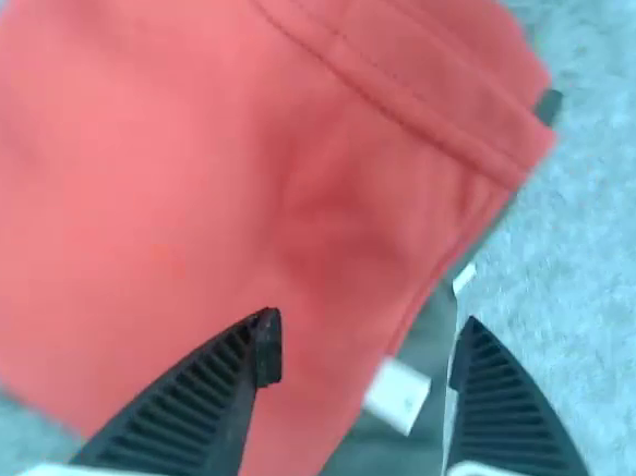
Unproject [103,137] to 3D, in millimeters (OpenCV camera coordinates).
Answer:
(-76, -35, 173)

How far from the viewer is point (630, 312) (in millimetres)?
231

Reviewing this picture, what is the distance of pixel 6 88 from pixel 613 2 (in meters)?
0.234

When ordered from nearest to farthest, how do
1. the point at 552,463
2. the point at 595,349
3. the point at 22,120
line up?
the point at 552,463 < the point at 22,120 < the point at 595,349

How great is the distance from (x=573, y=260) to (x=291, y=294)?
5.14 inches

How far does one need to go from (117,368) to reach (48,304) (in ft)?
0.113

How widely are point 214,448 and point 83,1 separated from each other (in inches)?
6.20

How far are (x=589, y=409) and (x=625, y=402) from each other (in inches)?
0.72

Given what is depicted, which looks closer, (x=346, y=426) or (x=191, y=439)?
(x=191, y=439)

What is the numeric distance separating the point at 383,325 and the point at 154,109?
111 millimetres

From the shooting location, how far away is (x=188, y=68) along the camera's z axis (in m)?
0.173

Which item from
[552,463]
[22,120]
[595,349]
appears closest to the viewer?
[552,463]

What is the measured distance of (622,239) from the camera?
0.733 feet

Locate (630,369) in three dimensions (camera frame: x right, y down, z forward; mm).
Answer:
(147, 62, 238)

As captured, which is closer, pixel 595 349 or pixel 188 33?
pixel 188 33

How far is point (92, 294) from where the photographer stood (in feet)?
0.589

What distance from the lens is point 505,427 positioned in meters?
0.088

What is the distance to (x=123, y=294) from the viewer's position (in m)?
0.180

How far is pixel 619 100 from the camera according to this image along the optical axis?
212 mm

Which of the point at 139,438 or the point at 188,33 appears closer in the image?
the point at 139,438

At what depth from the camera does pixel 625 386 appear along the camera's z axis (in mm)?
239

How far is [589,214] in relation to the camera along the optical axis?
21.9 cm

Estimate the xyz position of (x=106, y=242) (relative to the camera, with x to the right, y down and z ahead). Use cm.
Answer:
(-7.7, 0.2, 17.8)
